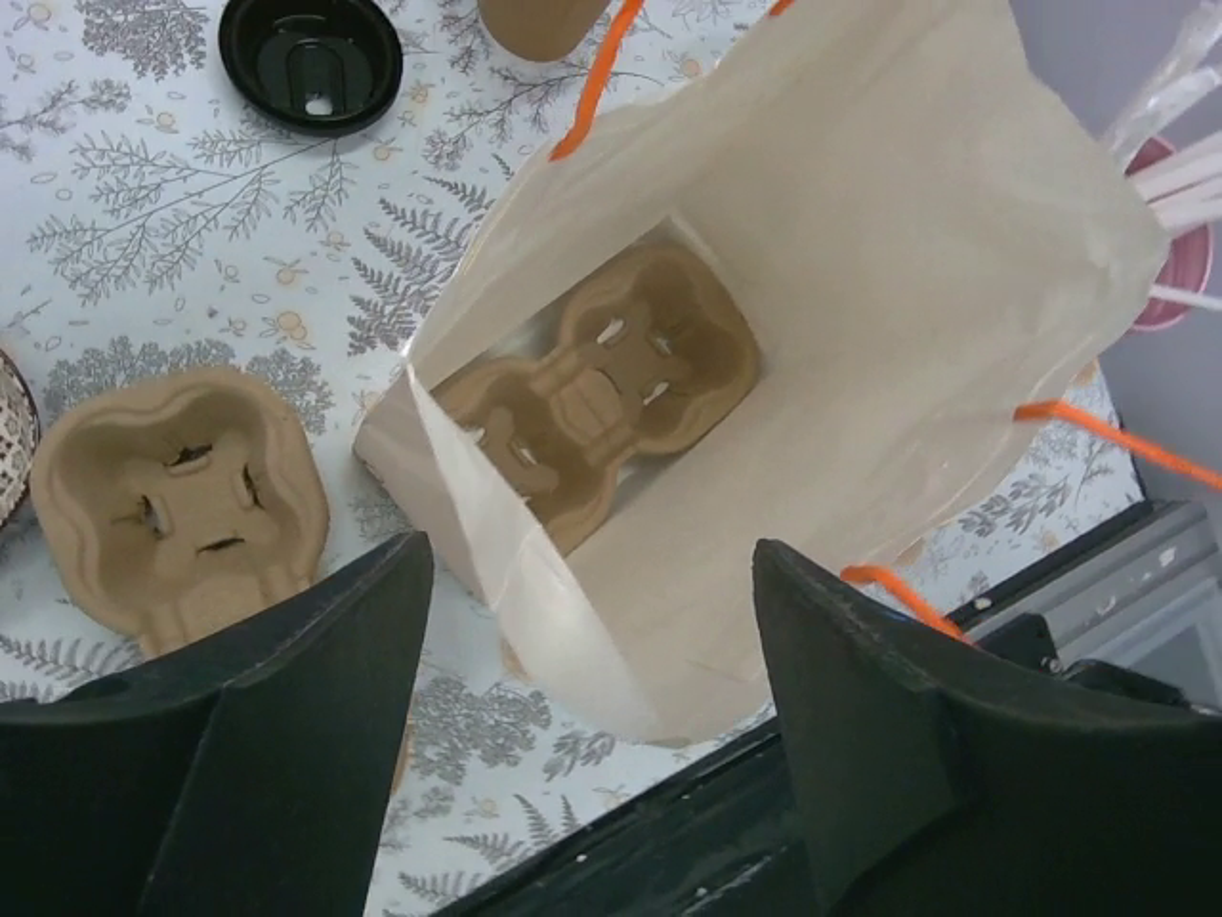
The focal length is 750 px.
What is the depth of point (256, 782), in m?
0.075
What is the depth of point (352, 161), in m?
0.410
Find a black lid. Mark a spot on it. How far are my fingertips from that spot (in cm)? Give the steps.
Where the fingertips would meet: pixel (589, 556), depth ≈ 14.9 cm
Black lid: pixel (316, 65), depth ≈ 40.0 cm
Forward = object depth − fingertip depth = 40.0 − 14.9 = 25.1 cm
Right of the fingertips ≈ -15.0 cm
Down from the fingertips ≈ -23.3 cm
Total distance = √(forward² + right² + down²) = √(25.1² + (-15.0)² + (-23.3)²) = 37.4 cm
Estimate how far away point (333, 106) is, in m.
0.400
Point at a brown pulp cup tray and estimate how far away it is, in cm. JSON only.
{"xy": [655, 358], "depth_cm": 45.8}
